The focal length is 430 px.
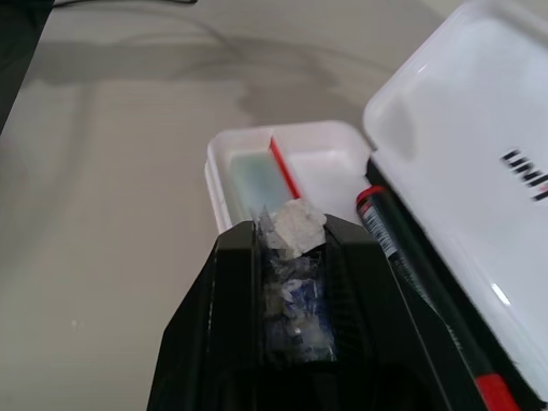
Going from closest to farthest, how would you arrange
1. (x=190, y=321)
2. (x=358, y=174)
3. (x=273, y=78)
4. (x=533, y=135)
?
(x=190, y=321) → (x=533, y=135) → (x=358, y=174) → (x=273, y=78)

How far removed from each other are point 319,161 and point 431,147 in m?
0.062

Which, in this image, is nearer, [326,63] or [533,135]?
[533,135]

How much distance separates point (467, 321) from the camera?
0.540 feet

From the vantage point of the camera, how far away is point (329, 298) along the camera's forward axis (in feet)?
0.237

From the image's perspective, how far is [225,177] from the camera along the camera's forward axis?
0.217 m

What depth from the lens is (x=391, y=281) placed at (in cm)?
6.8

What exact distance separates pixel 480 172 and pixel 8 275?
218mm

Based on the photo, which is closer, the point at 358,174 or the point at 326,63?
the point at 358,174

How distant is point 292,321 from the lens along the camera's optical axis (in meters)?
0.070

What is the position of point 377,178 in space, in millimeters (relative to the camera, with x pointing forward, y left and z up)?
(224, -54, 14)

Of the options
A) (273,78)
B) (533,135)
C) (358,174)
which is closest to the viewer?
(533,135)

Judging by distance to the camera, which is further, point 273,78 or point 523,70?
point 273,78

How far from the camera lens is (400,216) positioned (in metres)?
0.198

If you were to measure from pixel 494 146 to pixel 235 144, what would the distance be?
0.126 meters

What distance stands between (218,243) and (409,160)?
16.5cm

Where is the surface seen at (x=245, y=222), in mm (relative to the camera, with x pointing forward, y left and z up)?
(91, 6, -4)

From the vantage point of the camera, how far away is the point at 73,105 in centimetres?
26.9

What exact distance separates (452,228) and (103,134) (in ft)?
0.655

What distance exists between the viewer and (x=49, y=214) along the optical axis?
0.204 meters

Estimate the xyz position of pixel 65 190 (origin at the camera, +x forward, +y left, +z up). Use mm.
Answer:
(216, 110, 8)

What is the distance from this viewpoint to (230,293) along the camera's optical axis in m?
0.065

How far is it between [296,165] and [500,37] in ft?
0.389
